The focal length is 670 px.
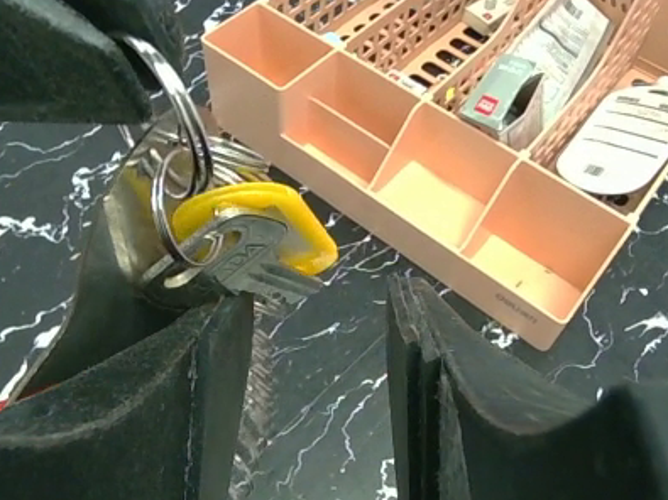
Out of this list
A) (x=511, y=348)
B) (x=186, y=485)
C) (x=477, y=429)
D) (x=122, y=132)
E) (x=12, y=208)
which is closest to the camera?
(x=477, y=429)

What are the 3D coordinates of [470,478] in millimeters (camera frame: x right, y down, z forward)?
(13, 22, 65)

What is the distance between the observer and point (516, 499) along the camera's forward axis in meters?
0.053

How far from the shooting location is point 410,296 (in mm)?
130

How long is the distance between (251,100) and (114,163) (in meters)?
0.128

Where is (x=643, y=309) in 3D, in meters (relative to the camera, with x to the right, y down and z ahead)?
(0.224, 0.043, 0.476)

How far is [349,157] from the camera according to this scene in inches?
20.04

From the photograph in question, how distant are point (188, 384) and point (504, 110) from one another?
37.5 centimetres

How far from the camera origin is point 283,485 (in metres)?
0.401

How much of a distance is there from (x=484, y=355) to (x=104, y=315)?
70 millimetres

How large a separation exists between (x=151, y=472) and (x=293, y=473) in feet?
1.145

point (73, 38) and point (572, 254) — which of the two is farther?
point (572, 254)

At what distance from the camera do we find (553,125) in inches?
18.00

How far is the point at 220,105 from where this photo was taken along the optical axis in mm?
532

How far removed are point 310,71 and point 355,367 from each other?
0.211m

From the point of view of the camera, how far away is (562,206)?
43.7 cm

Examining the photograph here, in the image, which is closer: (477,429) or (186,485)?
(477,429)

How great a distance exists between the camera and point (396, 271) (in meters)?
0.486

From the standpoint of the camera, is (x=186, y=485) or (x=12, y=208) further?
(x=12, y=208)

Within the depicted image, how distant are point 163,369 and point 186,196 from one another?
3.4cm

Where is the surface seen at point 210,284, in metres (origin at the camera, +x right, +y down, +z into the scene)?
(-0.023, 0.006, 0.127)

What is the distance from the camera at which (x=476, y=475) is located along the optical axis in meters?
0.062

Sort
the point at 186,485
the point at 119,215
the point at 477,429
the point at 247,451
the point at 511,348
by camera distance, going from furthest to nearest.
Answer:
the point at 511,348, the point at 247,451, the point at 119,215, the point at 186,485, the point at 477,429
